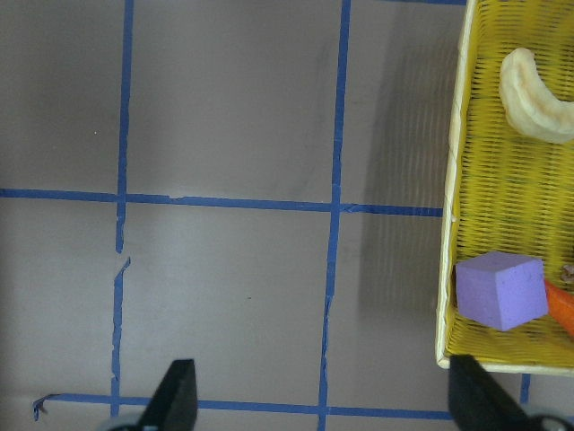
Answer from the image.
Depth to the point at 396,206, please. Use a full sentence.
Answer:
From where the picture was taken, the point at 396,206 is about 47.3 centimetres away.
I'm trying to tell which is farther from the camera, the point at 405,43 or the point at 518,271. Use a full sentence.
Answer:
Given the point at 405,43 and the point at 518,271, the farther one from the lens is the point at 405,43.
In three-dimensional space, how far apart are the point at 518,271 and the point at 379,197? Use a full sentence.
Answer:
A string stretched from the point at 518,271 to the point at 379,197 would measure 15.7 centimetres.
Tell me the distance from the camera to the point at 379,197. Use a full sentence.
Answer:
In this image, the depth of the point at 379,197 is roughly 47.2 centimetres.
What's the spatial distance between the point at 396,206 and the point at 405,43? Use a full sentence.
Answer:
Between the point at 396,206 and the point at 405,43, the distance is 18.2 centimetres.
Range to the point at 532,89? Use a full sentence.
Answer:
The distance from the camera to the point at 532,89 comes out to 42.2 centimetres.
